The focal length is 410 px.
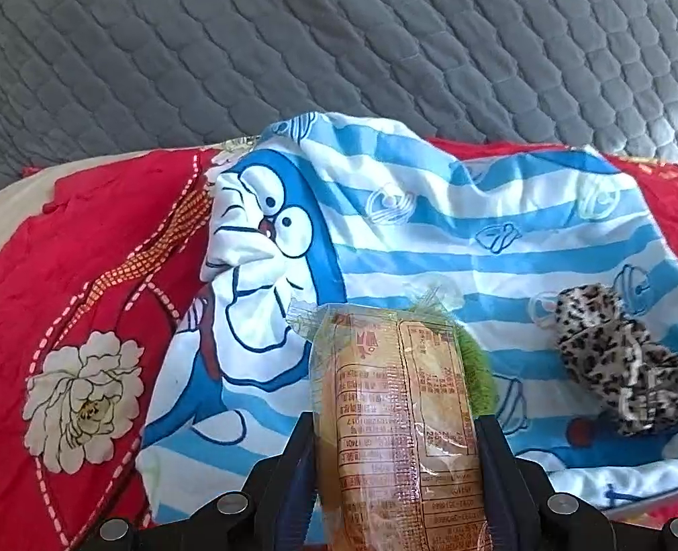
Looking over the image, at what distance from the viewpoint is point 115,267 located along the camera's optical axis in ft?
0.908

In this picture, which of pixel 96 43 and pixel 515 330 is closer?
pixel 515 330

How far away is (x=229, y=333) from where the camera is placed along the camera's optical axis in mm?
211

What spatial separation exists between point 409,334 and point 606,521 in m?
0.070

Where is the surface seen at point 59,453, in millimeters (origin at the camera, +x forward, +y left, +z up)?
(174, 158, -89)

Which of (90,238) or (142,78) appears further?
(142,78)

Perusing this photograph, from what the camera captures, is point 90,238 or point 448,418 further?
point 90,238

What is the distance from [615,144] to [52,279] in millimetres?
697

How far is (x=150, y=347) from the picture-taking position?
228 millimetres

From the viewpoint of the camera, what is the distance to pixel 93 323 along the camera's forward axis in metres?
0.237

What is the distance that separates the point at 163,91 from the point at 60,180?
0.171m

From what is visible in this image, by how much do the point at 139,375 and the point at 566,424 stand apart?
237mm

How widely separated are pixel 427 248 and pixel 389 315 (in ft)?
0.608

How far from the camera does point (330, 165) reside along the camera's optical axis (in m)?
0.257

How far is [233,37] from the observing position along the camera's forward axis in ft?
1.432

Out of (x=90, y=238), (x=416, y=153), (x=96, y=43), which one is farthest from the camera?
(x=96, y=43)

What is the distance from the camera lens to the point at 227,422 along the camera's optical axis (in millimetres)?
169

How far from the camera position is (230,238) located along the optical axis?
0.222 m

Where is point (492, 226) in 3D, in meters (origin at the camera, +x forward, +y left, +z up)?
(0.268, -0.103, 0.035)

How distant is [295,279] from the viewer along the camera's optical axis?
0.275 meters

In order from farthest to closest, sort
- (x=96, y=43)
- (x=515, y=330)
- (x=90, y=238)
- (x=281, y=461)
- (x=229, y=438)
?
(x=96, y=43)
(x=90, y=238)
(x=515, y=330)
(x=229, y=438)
(x=281, y=461)

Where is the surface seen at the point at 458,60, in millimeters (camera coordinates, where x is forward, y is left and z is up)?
(454, -138, 273)

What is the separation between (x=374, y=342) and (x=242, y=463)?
82 mm
